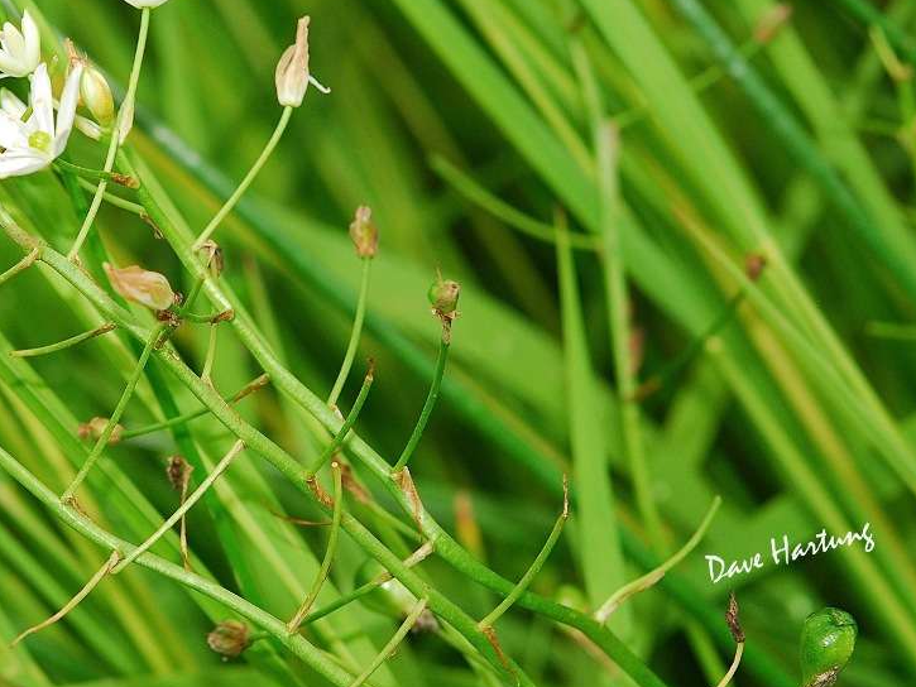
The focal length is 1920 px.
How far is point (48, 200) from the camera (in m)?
0.179
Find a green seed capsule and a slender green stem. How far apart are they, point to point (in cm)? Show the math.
Green seed capsule: pixel (825, 649), depth ≈ 16.0 cm
Slender green stem: pixel (114, 137), depth ≈ 15.6 cm
Gap across the image ≈ 7.3 cm
Depth gap = 16.0 - 15.6 = 0.4 cm
Distance = sqrt(gap across the image^2 + depth gap^2) = sqrt(7.3^2 + 0.4^2) = 7.3 cm
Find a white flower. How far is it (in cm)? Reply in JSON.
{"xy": [29, 131], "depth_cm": 15.5}
